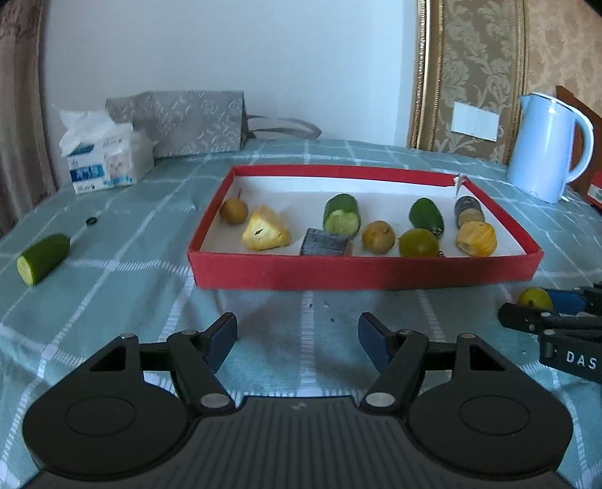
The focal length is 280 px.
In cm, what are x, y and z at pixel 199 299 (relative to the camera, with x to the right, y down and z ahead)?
(-7.1, 3.5, 19.0)

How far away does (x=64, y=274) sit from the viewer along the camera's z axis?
0.200m

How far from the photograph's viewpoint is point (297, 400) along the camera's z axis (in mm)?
61

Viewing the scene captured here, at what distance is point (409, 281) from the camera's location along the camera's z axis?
19.6cm

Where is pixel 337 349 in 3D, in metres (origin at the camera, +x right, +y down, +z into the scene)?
(0.023, 0.059, 0.161)

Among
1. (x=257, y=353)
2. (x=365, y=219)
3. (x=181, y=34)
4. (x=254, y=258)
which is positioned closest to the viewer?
(x=257, y=353)

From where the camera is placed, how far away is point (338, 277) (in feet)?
0.630

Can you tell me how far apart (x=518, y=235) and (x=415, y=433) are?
289 millimetres

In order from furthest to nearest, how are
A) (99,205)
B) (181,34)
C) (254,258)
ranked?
(181,34), (99,205), (254,258)

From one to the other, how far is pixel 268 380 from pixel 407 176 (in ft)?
1.021

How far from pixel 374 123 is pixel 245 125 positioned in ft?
1.319

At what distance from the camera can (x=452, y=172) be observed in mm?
479

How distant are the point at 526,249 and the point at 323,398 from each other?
11.06 inches

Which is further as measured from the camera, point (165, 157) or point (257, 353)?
point (165, 157)

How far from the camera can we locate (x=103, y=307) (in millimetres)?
174

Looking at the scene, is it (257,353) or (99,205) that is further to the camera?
(99,205)

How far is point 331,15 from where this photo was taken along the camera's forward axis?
1.862ft

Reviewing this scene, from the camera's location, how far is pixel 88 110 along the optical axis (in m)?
0.659

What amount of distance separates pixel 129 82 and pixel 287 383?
0.927 metres

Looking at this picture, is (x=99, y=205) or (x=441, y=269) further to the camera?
(x=99, y=205)

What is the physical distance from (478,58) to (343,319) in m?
0.836

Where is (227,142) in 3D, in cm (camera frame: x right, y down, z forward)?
(-13.0, -19.6, 47.5)

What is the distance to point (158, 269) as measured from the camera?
214mm
